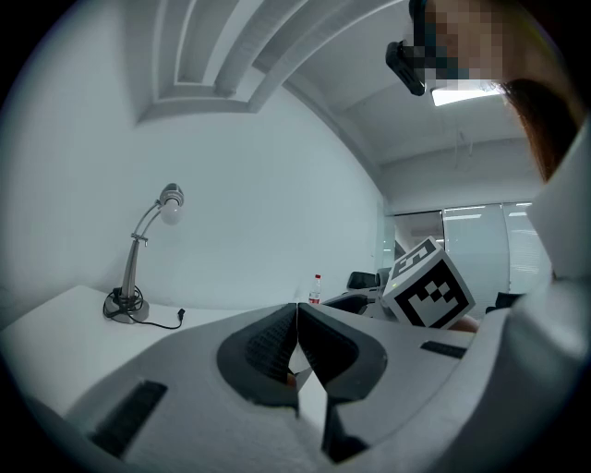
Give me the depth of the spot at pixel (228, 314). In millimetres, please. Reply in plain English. The spot at pixel (228, 314) is at a depth of 512 millimetres.
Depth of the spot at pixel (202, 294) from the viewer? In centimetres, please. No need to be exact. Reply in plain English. From where the picture was taken, the spot at pixel (202, 294) is about 52 centimetres away.
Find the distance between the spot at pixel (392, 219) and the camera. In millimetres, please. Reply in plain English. Relative to the camera, the spot at pixel (392, 219) sits at a depth of 2234 millimetres.
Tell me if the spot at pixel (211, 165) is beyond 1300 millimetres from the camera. no
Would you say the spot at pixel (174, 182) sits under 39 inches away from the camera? yes
